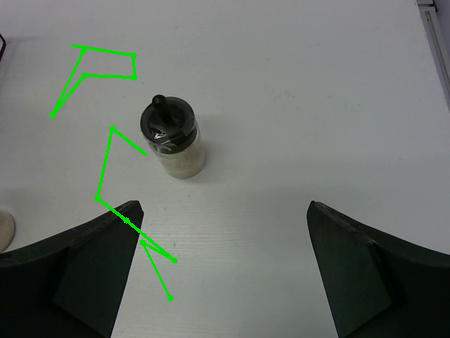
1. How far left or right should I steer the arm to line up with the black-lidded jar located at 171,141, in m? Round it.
0.06 meters left.
